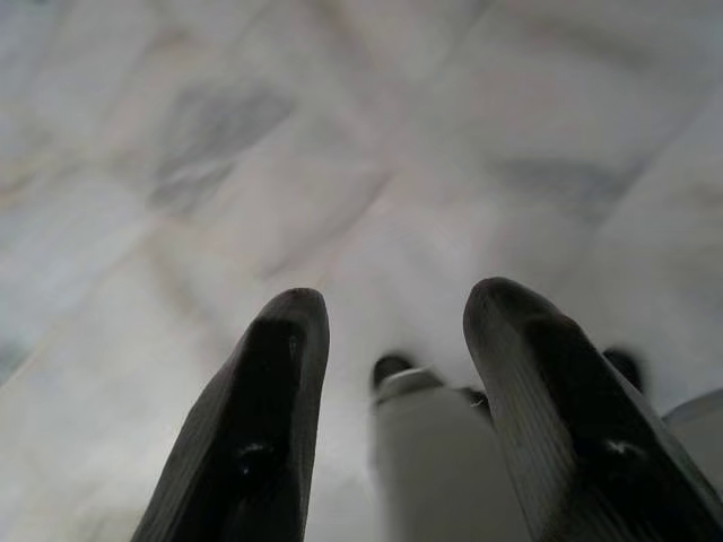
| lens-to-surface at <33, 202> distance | 0.742 meters |
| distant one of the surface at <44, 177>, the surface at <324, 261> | The surface at <44, 177> |
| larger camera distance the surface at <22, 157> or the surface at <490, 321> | The surface at <22, 157> |
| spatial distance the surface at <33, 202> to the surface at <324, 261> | 0.502 meters |
